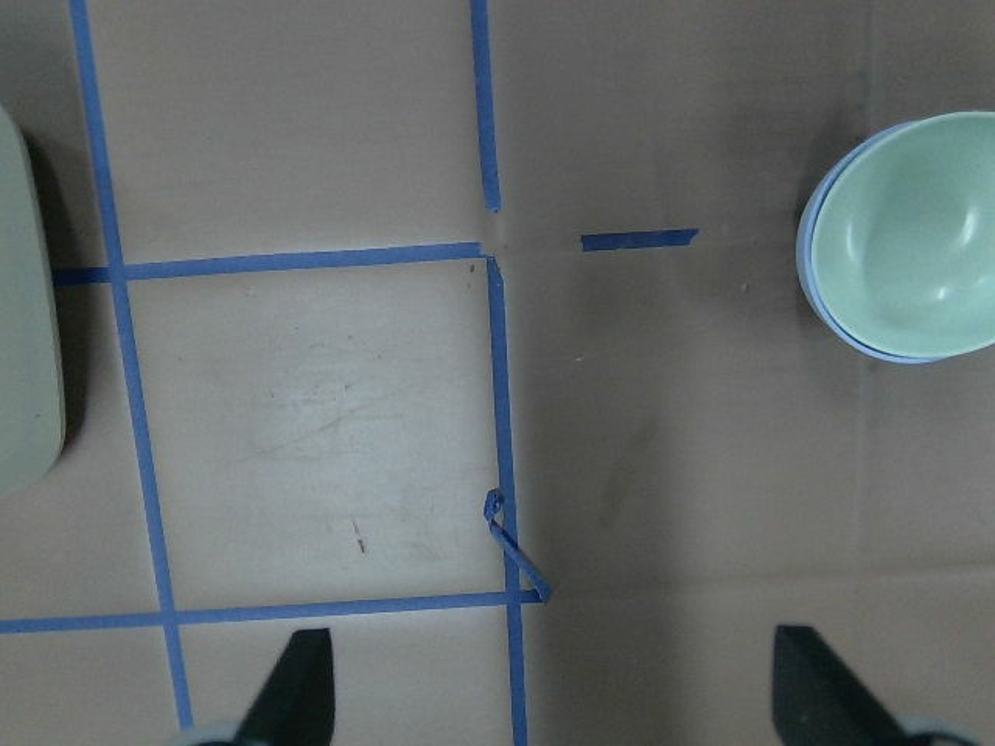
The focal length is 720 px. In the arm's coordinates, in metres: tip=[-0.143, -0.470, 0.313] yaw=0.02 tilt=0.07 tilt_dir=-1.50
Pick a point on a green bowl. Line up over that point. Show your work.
Green bowl: pixel (904, 240)
Spot straight below the gripper: (518, 377)
Error right in the image ≈ 0.237 m
Error up in the image ≈ 0.085 m
Image right, in the arm's axes = (cos(yaw), sin(yaw)) = (cos(0.02), sin(0.02)) = (1.000, 0.020)
Image up, in the arm's axes = (-sin(yaw), cos(yaw)) = (-0.020, 1.000)
Move = error right · image right + error up · image up = 0.237 · (1.000, 0.020) + 0.085 · (-0.020, 1.000) = (0.235, 0.090) m
New position = tip + move = (-0.143, -0.470) + (0.235, 0.090) = (0.092, -0.380) m
Length of the move = √(0.235² + 0.090²) = 0.252 m
Lined up to begin with (within 0.02 m)? 0.252 ≥ 0.02, so no
